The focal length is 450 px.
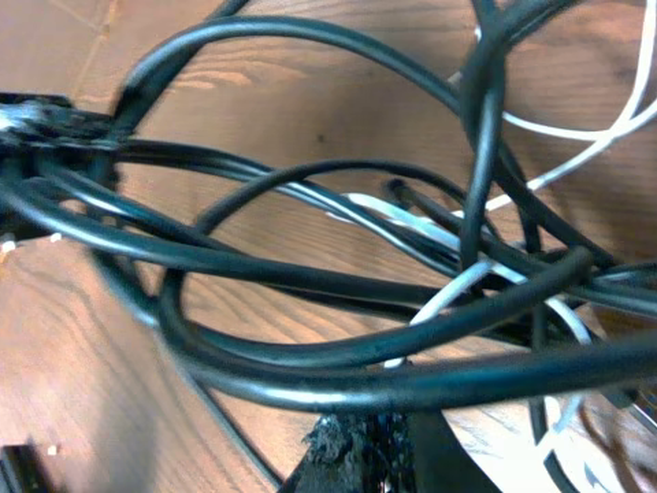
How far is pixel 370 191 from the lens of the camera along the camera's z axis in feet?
0.824

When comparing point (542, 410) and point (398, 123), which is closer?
point (542, 410)

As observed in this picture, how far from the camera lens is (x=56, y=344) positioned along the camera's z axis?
0.498 m

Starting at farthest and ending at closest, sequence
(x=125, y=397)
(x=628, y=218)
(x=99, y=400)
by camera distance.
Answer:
(x=99, y=400), (x=125, y=397), (x=628, y=218)

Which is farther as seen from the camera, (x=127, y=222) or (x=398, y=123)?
(x=398, y=123)

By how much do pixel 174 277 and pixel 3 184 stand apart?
0.137ft

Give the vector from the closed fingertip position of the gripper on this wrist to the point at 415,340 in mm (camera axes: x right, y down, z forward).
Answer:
(5, -20, -27)

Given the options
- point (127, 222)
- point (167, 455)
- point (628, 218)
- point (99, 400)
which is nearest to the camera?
point (127, 222)

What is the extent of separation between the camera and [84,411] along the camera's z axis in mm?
410

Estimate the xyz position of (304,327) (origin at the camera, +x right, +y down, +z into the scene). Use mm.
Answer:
(-13, 46, 255)

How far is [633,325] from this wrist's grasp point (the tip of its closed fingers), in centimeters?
11.2

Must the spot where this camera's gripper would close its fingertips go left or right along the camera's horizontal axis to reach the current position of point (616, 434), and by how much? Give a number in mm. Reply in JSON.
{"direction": "right", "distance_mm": 89}

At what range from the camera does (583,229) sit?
167 mm

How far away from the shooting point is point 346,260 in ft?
0.815

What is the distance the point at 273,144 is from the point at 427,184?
154 millimetres

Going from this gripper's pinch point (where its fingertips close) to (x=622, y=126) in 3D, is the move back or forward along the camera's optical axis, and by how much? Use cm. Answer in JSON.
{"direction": "forward", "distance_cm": 7.3}

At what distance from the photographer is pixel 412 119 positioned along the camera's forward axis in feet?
0.808

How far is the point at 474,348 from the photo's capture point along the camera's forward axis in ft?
0.604

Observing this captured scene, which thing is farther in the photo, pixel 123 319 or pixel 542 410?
pixel 123 319

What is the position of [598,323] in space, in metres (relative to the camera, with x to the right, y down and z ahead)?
(0.099, 0.028, 0.154)

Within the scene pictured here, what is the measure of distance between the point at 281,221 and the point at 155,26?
455mm

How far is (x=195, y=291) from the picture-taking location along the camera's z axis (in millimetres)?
346

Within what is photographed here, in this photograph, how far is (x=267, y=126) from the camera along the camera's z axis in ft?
1.133

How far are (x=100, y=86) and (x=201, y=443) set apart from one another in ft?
1.922

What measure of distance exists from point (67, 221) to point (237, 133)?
0.304 m

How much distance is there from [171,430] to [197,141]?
0.245m

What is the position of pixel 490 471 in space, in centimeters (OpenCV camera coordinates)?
(6.3, 8.7, 16.5)
